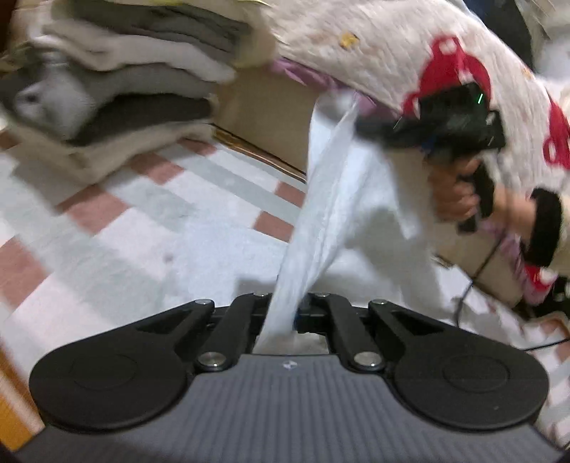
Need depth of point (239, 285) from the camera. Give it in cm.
Around 26.6 cm.
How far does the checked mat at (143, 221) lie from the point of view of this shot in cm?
Around 27.0 cm.
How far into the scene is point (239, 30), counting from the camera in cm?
Around 33.2 cm.
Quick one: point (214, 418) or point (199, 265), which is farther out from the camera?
Point (199, 265).
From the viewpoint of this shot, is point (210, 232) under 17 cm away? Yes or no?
No.
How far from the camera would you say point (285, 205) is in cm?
Around 44.2 cm.
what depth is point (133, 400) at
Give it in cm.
Around 4.1 cm.
